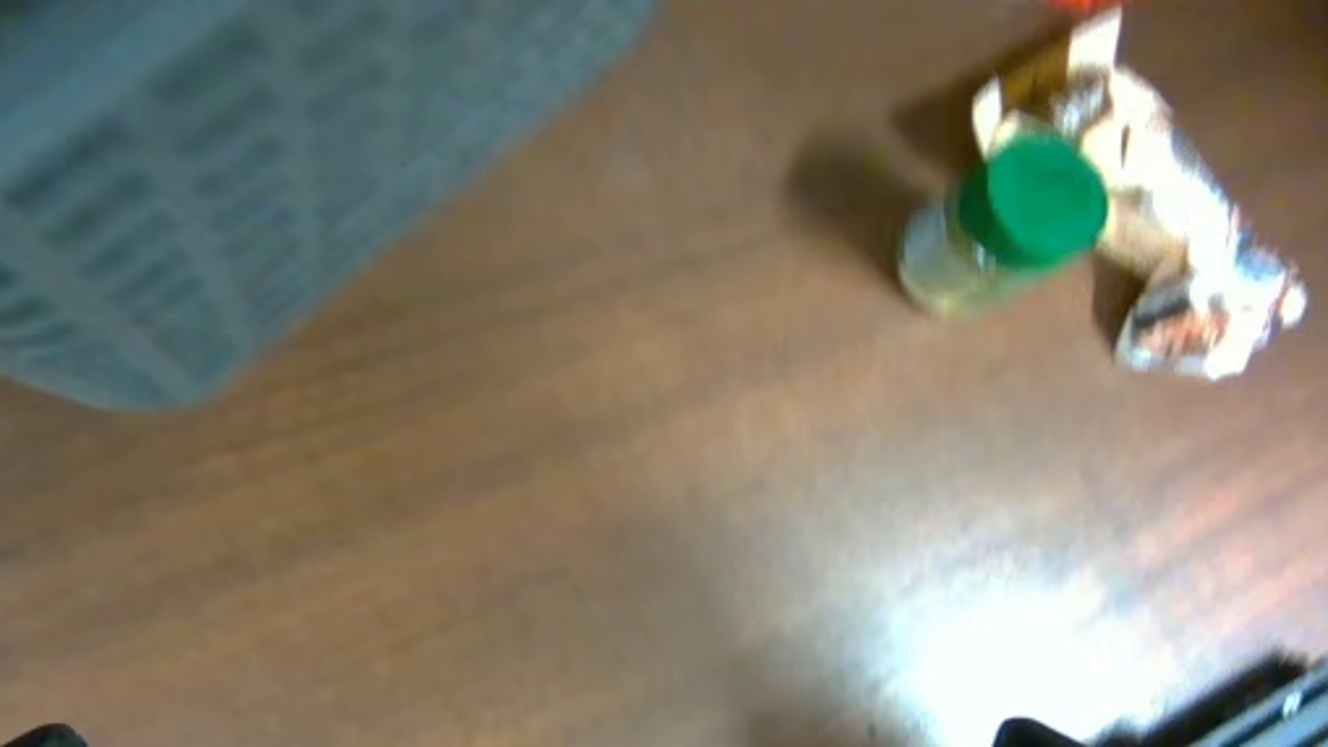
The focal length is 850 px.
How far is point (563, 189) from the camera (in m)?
0.449
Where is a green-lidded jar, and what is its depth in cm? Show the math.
Location: (1018, 220)
Edge pixels: (969, 176), (1030, 279)
Apparent size = sqrt((1030 - 969)^2 + (279 - 176)^2) = 120 px
True size ≈ 5.8 cm
Depth = focal length * true size / apparent size = 850 * 5.8 / 120 = 41.1 cm
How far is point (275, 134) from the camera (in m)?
0.217
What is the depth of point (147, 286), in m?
0.239
